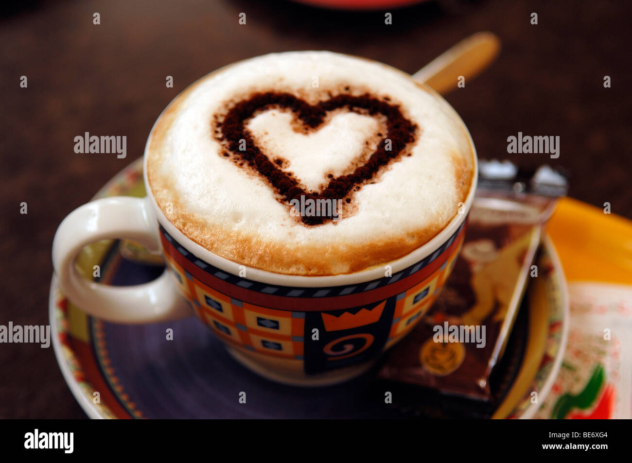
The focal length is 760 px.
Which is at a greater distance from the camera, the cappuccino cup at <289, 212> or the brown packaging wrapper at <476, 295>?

Of the two, the cappuccino cup at <289, 212> and the brown packaging wrapper at <476, 295>, the farther is the brown packaging wrapper.

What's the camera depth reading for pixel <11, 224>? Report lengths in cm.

The depth of pixel <11, 224> is 29.6 cm.

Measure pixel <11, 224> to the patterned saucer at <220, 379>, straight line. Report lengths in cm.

The estimated distance from the patterned saucer at <220, 379> to pixel <11, 224> is 11.9 cm.

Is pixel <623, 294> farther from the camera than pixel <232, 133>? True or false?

True.

